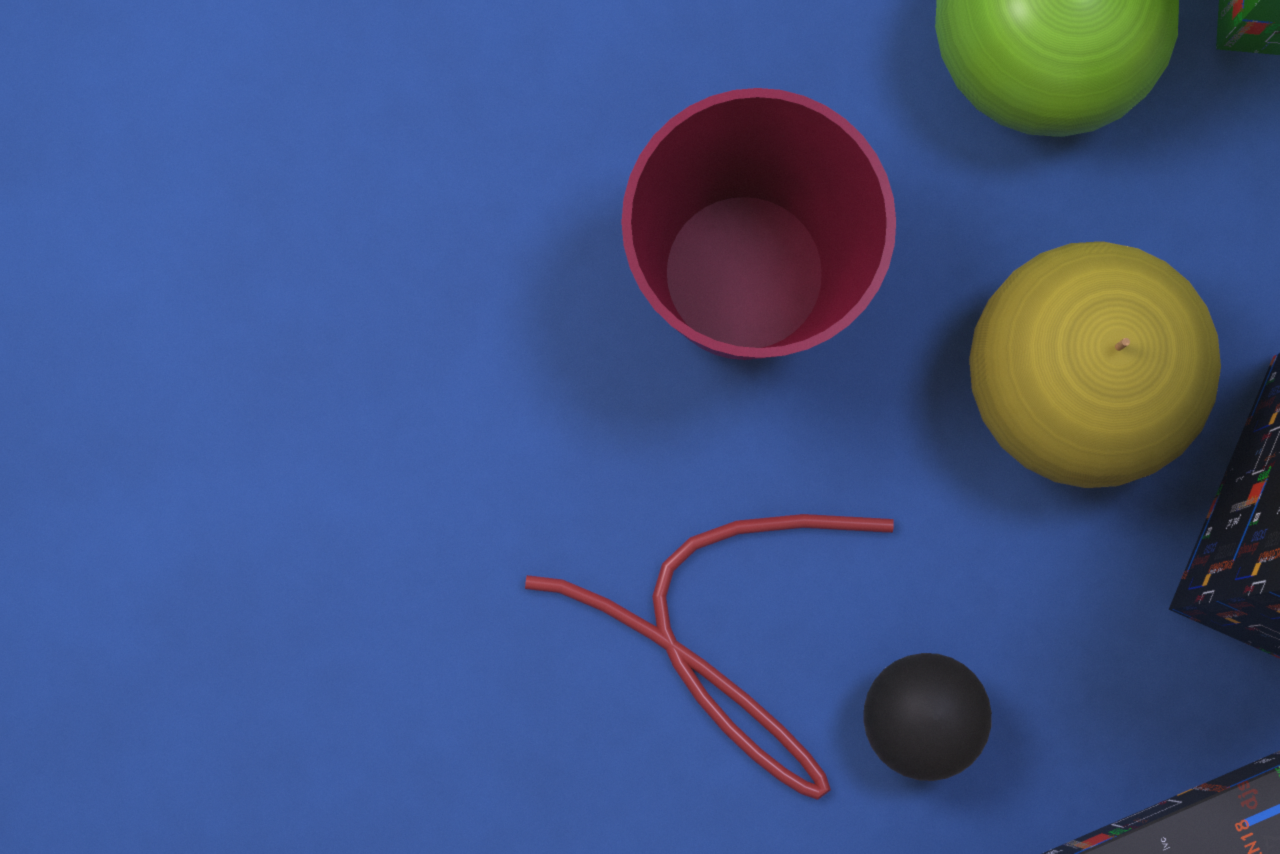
Guess how far the ball seen at <927, 716> is from the lens. I need it in centimetres. Roughly is fine.
about 74 centimeters
What's the camera depth reading for the cup seen at <758, 223>, in centimetres? Roughly is fine.
about 80 centimeters
does the spot at pixel <821, 787> exceed 31 centimeters in distance from the camera
yes
What's the straight distance from the ball seen at <927, 716> over to the spot at pixel <821, 787>, in centimetres? Roughly is fine.
about 6 centimeters
